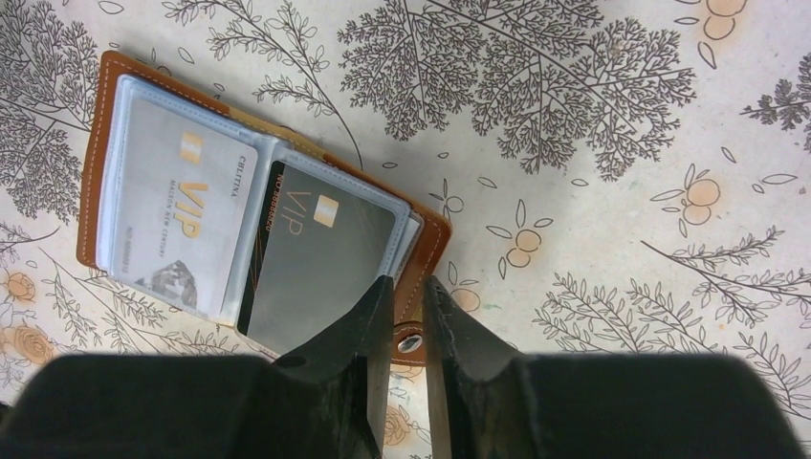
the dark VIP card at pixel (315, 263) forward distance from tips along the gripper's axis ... 1.5cm
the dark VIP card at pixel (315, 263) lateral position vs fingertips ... Left 3.7cm
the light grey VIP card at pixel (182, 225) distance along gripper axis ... 3.5cm
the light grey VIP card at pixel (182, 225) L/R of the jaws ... Left
